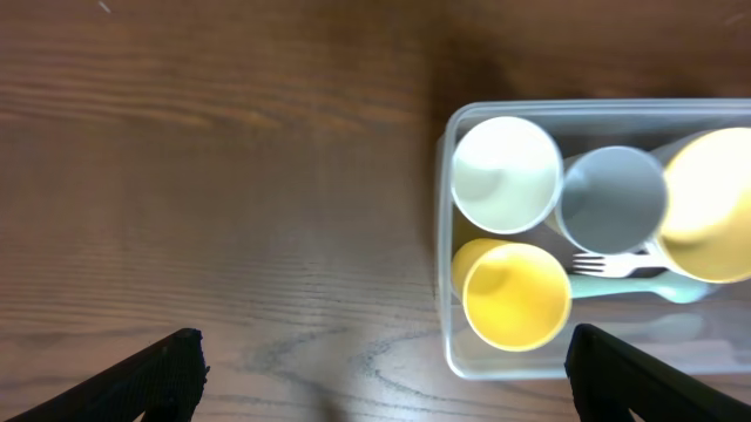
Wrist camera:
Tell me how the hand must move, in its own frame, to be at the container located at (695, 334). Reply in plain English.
The gripper should go 0.311 m right, 0.199 m down and 0.209 m forward.
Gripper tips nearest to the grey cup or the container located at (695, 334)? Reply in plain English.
The answer is the grey cup.
